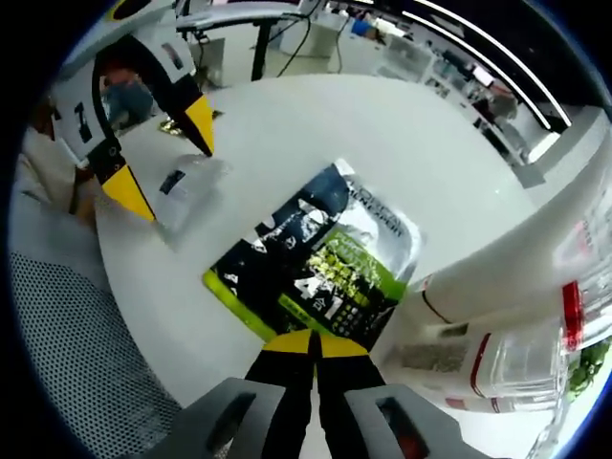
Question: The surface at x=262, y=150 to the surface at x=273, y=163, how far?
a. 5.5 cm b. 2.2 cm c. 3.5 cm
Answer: b.

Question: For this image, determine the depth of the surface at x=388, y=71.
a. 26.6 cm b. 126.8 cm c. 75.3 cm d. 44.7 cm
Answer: b.

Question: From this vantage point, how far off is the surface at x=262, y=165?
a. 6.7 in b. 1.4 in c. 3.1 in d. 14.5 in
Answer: a.

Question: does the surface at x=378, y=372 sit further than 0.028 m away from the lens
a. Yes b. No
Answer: a.

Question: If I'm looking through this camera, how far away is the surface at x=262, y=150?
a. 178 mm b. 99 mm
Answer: a.

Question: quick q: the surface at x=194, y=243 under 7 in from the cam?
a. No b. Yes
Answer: b.

